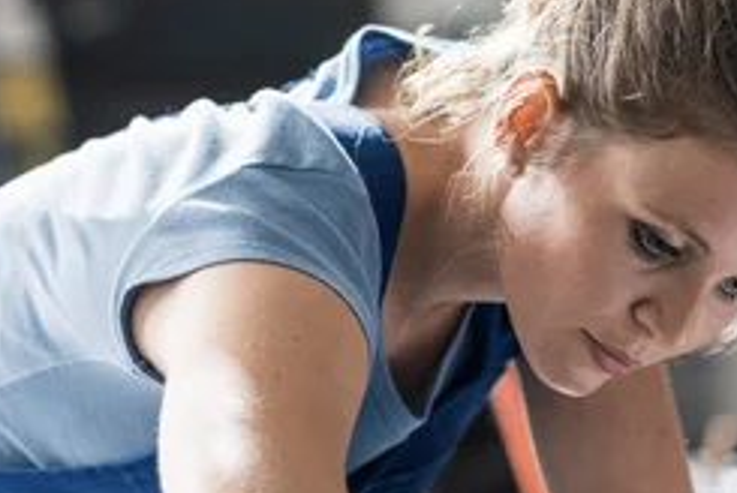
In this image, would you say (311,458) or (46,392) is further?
(46,392)

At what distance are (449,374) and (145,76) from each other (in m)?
3.60

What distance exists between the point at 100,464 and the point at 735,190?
1.27 feet

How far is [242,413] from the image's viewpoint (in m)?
1.05

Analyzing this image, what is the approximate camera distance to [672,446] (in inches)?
60.8

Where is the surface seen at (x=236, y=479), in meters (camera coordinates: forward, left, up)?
(1.02, 0.06, -0.10)

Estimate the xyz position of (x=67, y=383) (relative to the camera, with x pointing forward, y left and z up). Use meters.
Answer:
(1.31, 0.17, -0.08)

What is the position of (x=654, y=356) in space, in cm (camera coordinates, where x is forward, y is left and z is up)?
(128, -16, -6)

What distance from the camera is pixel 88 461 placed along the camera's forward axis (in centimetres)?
132

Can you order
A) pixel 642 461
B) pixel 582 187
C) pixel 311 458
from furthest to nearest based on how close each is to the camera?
pixel 642 461, pixel 582 187, pixel 311 458

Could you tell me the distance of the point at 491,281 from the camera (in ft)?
4.36

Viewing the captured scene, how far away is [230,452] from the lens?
1.03m

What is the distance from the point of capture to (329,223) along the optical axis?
118 centimetres

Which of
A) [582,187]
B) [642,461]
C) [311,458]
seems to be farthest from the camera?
[642,461]

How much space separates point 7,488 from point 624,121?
0.41 metres

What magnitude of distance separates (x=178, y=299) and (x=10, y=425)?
0.83 ft

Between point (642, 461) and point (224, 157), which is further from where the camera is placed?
point (642, 461)

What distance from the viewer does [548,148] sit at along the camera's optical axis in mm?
1269

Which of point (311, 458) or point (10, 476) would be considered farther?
point (10, 476)

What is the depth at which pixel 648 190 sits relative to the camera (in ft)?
3.97

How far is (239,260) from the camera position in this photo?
3.68 ft

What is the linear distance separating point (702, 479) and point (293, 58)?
1.52m

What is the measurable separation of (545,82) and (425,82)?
0.10 m
